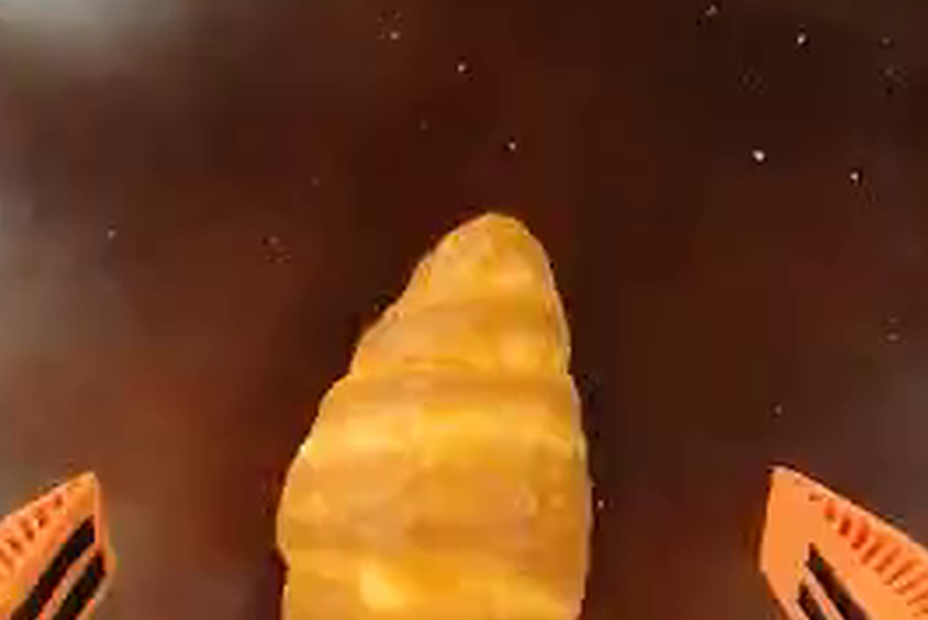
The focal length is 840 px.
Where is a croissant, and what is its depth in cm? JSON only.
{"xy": [439, 485], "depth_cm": 16.6}
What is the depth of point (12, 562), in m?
0.143
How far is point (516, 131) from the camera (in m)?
0.231
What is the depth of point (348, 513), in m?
0.169
